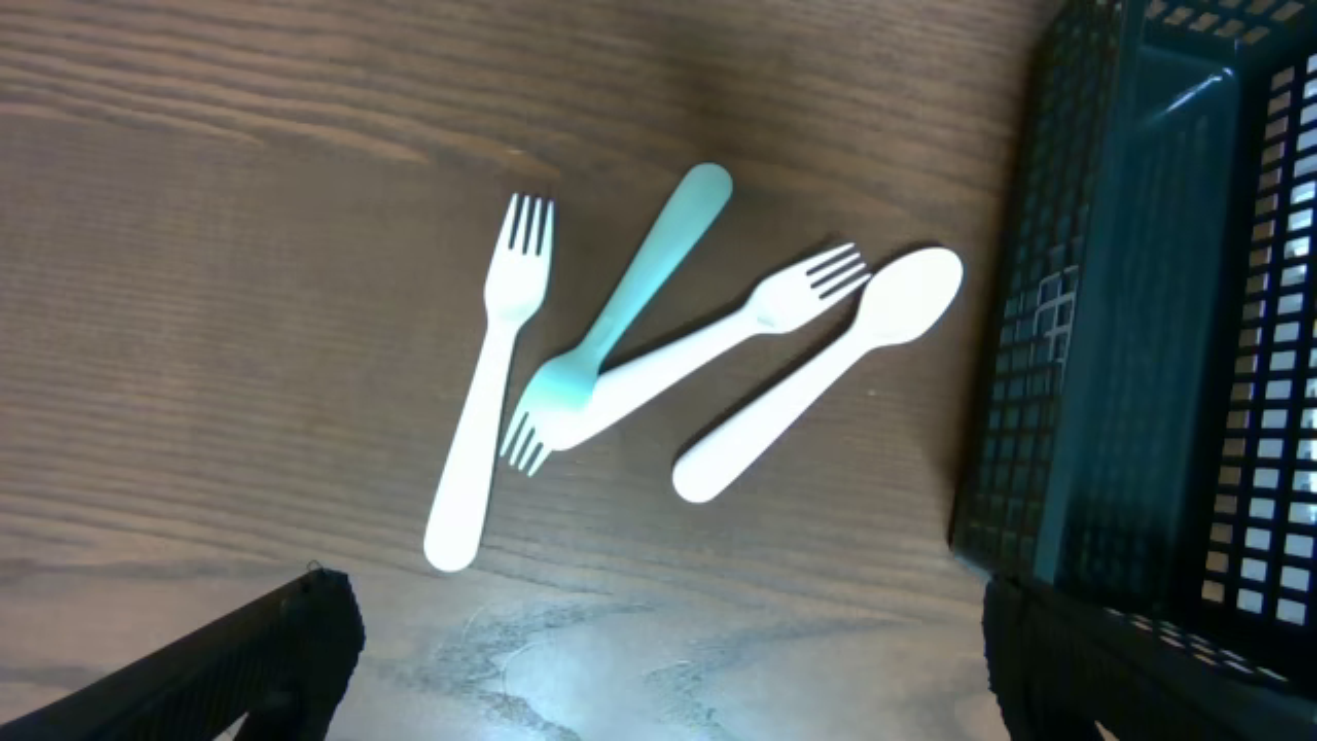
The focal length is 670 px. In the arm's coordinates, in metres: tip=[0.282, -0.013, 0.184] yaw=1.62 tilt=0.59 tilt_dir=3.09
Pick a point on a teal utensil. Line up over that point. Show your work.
Teal utensil: pixel (560, 390)
Spot straight below the gripper: (627, 506)
Error right in the picture: about -0.030 m
Error up in the picture: about 0.049 m
Picture right, in the arm's axes = (cos(yaw), sin(yaw)) = (cos(1.62), sin(1.62)) = (-0.049, 0.999)
Picture up, in the arm's axes = (-sin(yaw), cos(yaw)) = (-0.999, -0.049)
Move = error right * picture right + error up * picture up = -0.030 * (-0.049, 0.999) + 0.049 * (-0.999, -0.049) = (-0.047, -0.032) m
Target = tip + move = (0.282, -0.013) + (-0.047, -0.032) = (0.235, -0.045) m
Distance to move = sqrt((-0.047)^2 + (-0.032)^2) = 0.057 m
Lined up before moving (within 0.02 m)? 0.057 >= 0.02, so no
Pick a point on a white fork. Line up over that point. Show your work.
White fork: pixel (523, 250)
Spot straight below the gripper: (627, 506)
Error right in the picture: about -0.048 m
Error up in the picture: about 0.110 m
Picture right, in the arm's axes = (cos(yaw), sin(yaw)) = (cos(1.62), sin(1.62)) = (-0.049, 0.999)
Picture up, in the arm's axes = (-sin(yaw), cos(yaw)) = (-0.999, -0.049)
Move = error right * picture right + error up * picture up = -0.048 * (-0.049, 0.999) + 0.110 * (-0.999, -0.049) = (-0.108, -0.053) m
Target = tip + move = (0.282, -0.013) + (-0.108, -0.053) = (0.174, -0.066) m
Distance to move = sqrt((-0.108)^2 + (-0.053)^2) = 0.120 m
Lined up before moving (within 0.02 m)? 0.120 >= 0.02, so no
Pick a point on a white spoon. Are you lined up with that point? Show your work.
White spoon: pixel (912, 289)
Spot straight below the gripper: (627, 506)
Error right in the picture: about 0.126 m
Error up in the picture: about 0.097 m
Picture right, in the arm's axes = (cos(yaw), sin(yaw)) = (cos(1.62), sin(1.62)) = (-0.049, 0.999)
Picture up, in the arm's axes = (-sin(yaw), cos(yaw)) = (-0.999, -0.049)
Move = error right * picture right + error up * picture up = 0.126 * (-0.049, 0.999) + 0.097 * (-0.999, -0.049) = (-0.103, 0.121) m
Target = tip + move = (0.282, -0.013) + (-0.103, 0.121) = (0.179, 0.108) m
Distance to move = sqrt((-0.103)^2 + 0.121^2) = 0.159 m
Lined up (within 0.02 m)? 0.159 >= 0.02, so no
